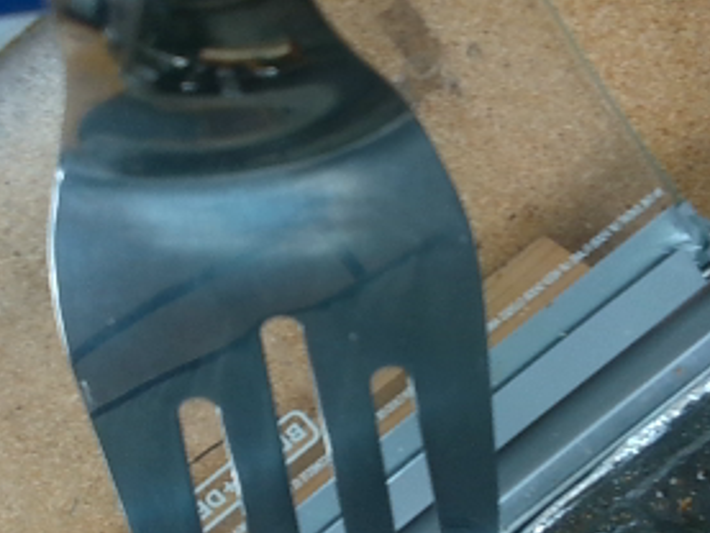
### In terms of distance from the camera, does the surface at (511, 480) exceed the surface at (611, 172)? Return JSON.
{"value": false}

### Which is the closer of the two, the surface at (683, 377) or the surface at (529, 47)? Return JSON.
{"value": "surface at (683, 377)"}

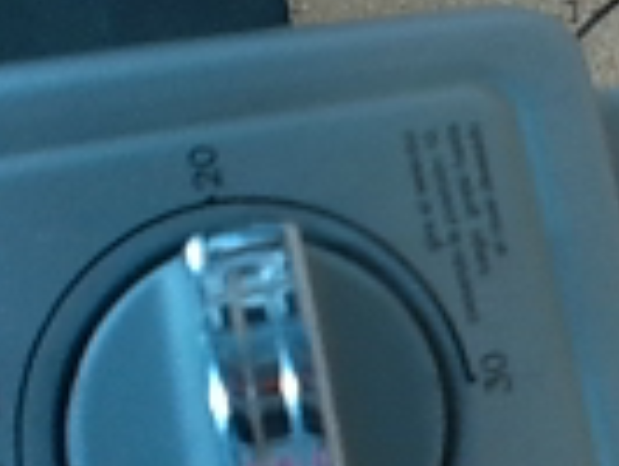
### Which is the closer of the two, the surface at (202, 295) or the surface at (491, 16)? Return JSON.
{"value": "surface at (202, 295)"}

